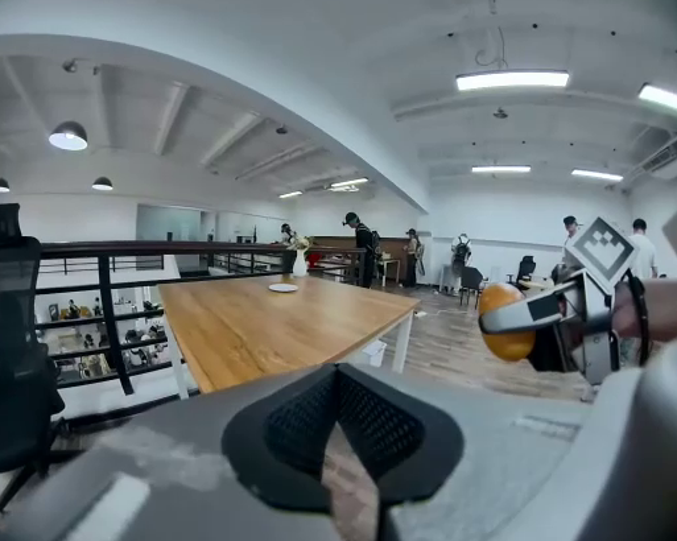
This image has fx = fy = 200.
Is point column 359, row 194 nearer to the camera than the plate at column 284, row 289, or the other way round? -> Between the plate at column 284, row 289 and point column 359, row 194, the one more in the foreground is the plate at column 284, row 289.
